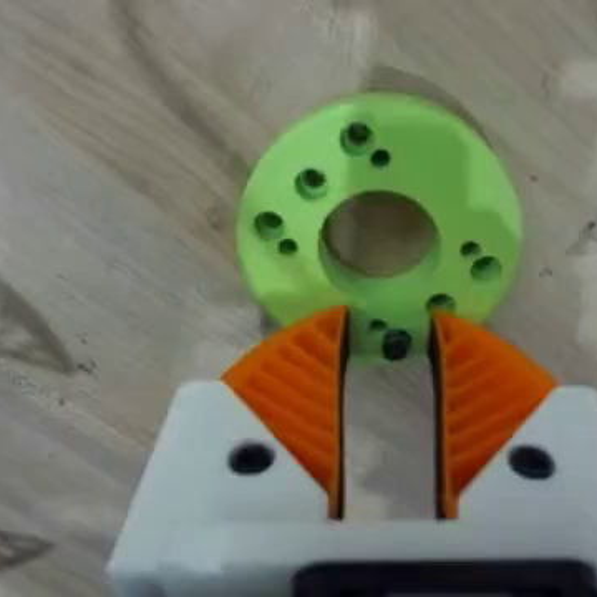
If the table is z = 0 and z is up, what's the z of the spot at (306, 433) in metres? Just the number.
0.11
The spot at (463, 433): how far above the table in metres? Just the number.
0.11
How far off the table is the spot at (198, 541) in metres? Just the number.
0.13
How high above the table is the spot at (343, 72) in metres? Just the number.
0.00
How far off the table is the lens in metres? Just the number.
0.19
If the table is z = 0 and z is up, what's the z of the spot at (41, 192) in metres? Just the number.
0.00
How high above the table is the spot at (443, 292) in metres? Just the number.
0.02
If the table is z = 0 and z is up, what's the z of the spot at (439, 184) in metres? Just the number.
0.02
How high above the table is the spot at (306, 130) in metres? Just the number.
0.02
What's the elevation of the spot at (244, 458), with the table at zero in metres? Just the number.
0.11
